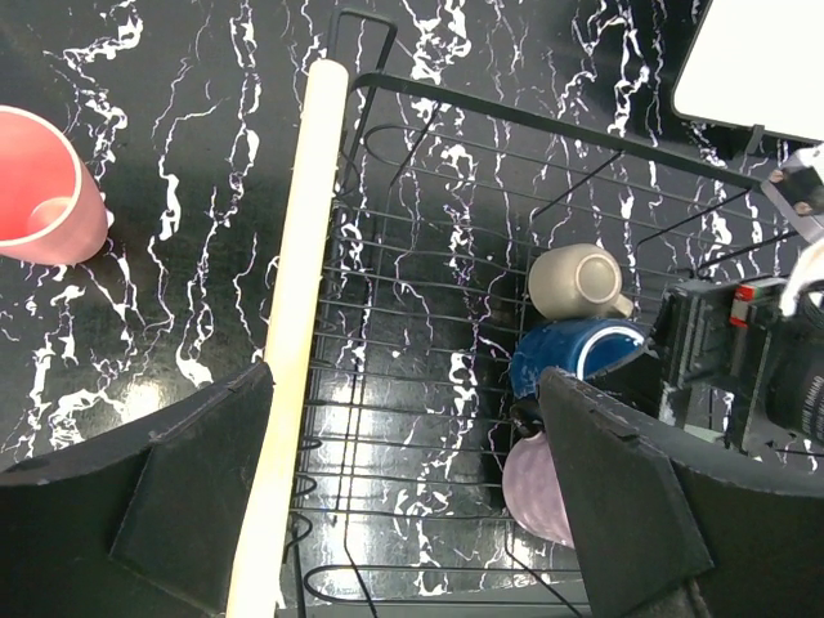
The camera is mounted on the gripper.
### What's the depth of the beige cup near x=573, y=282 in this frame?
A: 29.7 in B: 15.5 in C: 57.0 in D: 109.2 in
B: 15.5 in

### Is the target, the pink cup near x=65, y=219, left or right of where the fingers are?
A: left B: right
A: left

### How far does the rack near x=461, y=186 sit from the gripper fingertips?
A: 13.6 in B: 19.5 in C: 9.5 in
A: 13.6 in

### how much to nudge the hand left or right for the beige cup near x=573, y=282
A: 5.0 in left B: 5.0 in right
B: 5.0 in right

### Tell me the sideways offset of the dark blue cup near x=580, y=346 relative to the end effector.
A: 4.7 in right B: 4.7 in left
A: 4.7 in right

